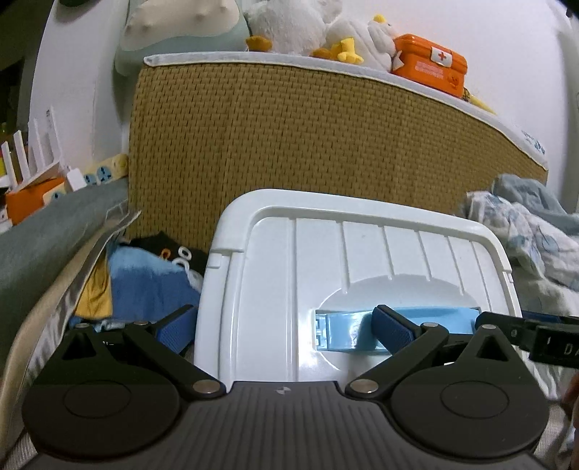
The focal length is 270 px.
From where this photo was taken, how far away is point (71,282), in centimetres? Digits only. 24.3
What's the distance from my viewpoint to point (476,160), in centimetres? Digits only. 50.8
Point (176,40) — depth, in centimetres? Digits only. 40.9
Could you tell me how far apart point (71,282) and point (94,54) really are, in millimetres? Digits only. 506
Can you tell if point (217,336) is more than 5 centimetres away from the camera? Yes.
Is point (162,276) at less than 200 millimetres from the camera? No.
